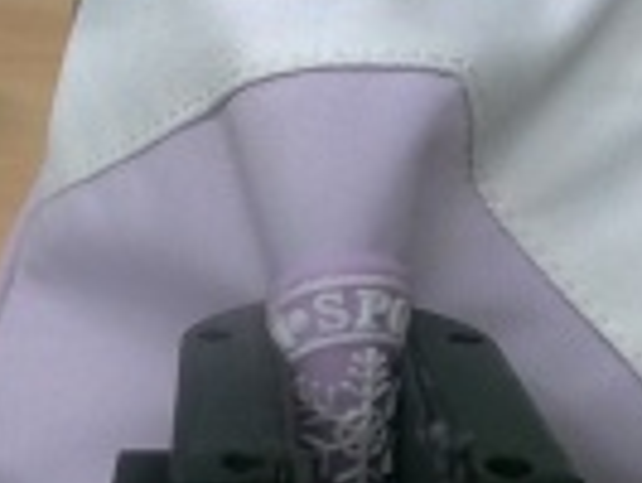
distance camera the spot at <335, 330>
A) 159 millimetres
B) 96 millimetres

B

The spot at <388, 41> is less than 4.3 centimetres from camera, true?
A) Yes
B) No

B

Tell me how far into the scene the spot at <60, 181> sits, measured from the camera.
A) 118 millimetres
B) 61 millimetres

A

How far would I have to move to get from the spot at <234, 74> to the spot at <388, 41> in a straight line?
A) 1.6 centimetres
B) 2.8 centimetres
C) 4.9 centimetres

A

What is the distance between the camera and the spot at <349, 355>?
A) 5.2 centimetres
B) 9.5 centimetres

B

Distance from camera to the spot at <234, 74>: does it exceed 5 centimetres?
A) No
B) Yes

B

